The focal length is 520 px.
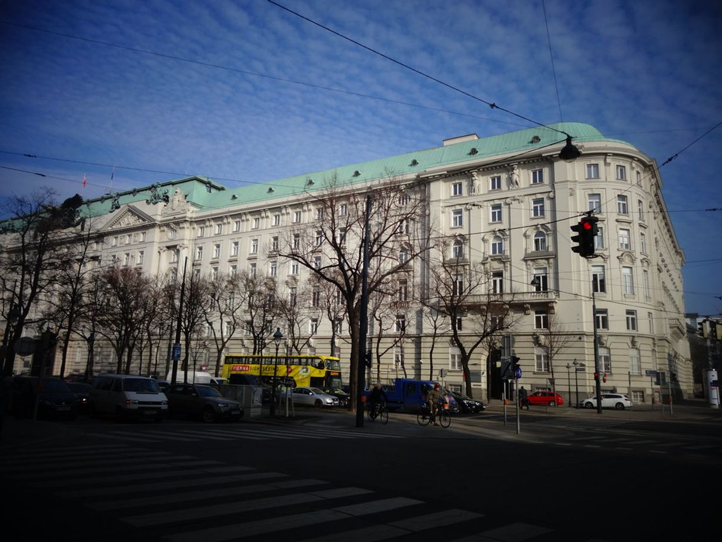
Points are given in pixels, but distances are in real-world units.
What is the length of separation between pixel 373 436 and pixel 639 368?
36.3 metres

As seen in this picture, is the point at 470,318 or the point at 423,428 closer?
the point at 423,428

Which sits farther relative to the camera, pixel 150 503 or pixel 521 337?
pixel 521 337

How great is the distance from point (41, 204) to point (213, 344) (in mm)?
35716

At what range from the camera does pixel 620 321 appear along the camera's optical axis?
45812mm

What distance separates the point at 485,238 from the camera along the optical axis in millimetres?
51281

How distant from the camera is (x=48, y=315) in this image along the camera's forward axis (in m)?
38.1

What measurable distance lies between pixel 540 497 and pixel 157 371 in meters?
66.5

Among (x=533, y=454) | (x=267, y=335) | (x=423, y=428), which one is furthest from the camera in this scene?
(x=267, y=335)

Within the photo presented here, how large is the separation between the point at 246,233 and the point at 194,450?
57520 millimetres

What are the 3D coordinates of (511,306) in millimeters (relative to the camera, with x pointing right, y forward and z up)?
(13731, 47750, -3277)

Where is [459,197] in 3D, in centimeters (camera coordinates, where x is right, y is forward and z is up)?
(1009, 5372, 753)

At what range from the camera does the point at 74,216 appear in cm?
4341

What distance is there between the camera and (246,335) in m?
63.2

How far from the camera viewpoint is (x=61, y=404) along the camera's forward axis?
20250 millimetres

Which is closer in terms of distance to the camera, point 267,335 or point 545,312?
point 545,312

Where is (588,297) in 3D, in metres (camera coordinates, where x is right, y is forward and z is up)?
(19.89, 45.59, -2.30)

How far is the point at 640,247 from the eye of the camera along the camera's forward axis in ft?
157

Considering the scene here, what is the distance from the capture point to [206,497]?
24.5 feet

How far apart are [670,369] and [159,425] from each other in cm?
4951

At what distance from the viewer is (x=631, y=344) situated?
45562 millimetres

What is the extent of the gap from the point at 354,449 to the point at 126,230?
74646 mm

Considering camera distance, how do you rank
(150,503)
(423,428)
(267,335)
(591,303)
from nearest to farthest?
(150,503), (423,428), (591,303), (267,335)
